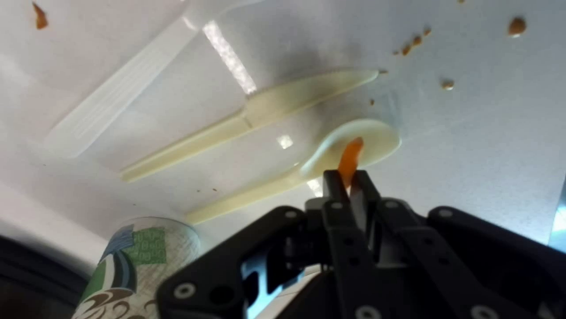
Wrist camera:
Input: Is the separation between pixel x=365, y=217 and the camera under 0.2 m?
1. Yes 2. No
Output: 1.
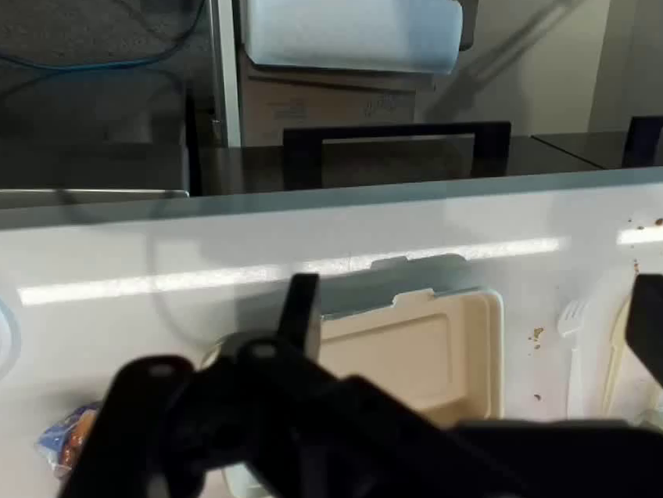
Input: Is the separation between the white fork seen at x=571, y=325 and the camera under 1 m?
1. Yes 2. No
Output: 1.
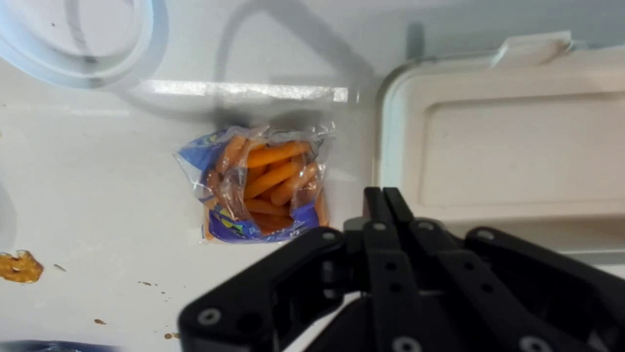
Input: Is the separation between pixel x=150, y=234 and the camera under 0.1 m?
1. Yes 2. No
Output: 2.
